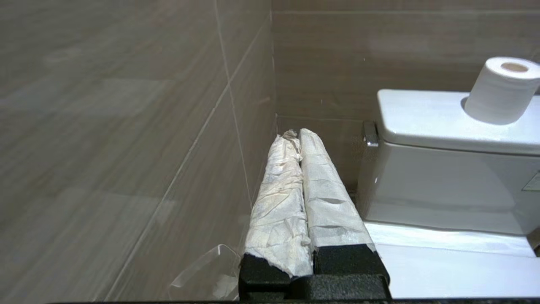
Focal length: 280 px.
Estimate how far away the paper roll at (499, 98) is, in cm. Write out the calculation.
Physical size: about 13.4 cm
Endpoints: (487, 123), (521, 58)
Apparent size = sqrt((521 - 487)^2 + (123 - 58)^2) = 73 px
Distance from the camera = focal length * physical size / apparent size = 280 * 13.4 / 73 = 51.4 cm
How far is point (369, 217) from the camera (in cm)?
71.7
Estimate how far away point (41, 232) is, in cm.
15.0
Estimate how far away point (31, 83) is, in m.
0.141
